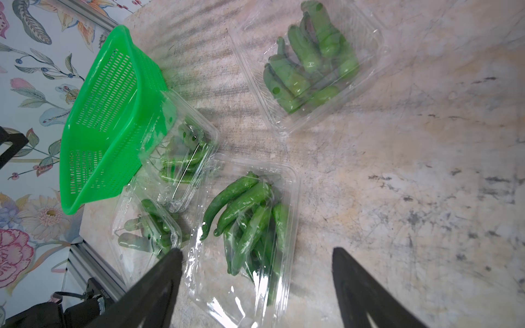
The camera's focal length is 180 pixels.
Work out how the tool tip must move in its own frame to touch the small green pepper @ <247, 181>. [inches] left by 0.5 inches, down by 1.8 inches and forward by 5.5 inches
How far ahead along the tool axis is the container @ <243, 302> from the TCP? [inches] 3.3 inches
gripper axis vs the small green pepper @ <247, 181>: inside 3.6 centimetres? nope
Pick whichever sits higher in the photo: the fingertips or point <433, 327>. the fingertips
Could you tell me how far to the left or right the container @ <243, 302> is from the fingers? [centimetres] left by 1.9 centimetres
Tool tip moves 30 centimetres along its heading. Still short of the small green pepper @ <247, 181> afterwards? nope
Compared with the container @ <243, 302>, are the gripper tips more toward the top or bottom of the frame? top
